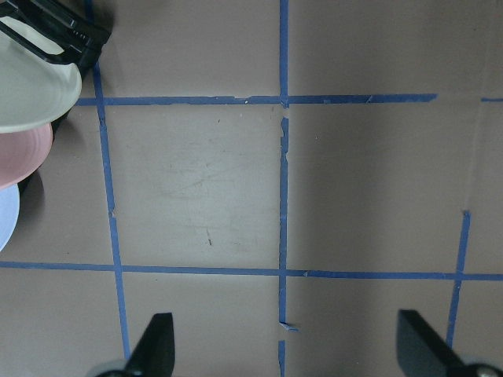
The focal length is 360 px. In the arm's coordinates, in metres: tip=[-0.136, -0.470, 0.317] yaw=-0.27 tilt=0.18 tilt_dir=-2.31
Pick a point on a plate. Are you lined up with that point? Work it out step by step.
Plate: pixel (41, 90)
Spot straight below the gripper: (283, 166)
Offset right in the picture ≈ -0.289 m
Offset up in the picture ≈ 0.102 m
Picture right, in the arm's axes = (cos(yaw), sin(yaw)) = (cos(-0.27), sin(-0.27)) = (0.964, -0.267)
Picture up, in the arm's axes = (-sin(yaw), cos(yaw)) = (0.267, 0.964)
Move = offset right × picture right + offset up × picture up = -0.289 × (0.964, -0.267) + 0.102 × (0.267, 0.964) = (-0.251, 0.175) m
Target = tip + move = (-0.136, -0.470) + (-0.251, 0.175) = (-0.387, -0.295) m
Distance to move = √((-0.251)² + 0.175²) = 0.306 m
Lined up (within 0.02 m)? 0.306 ≥ 0.02, so no
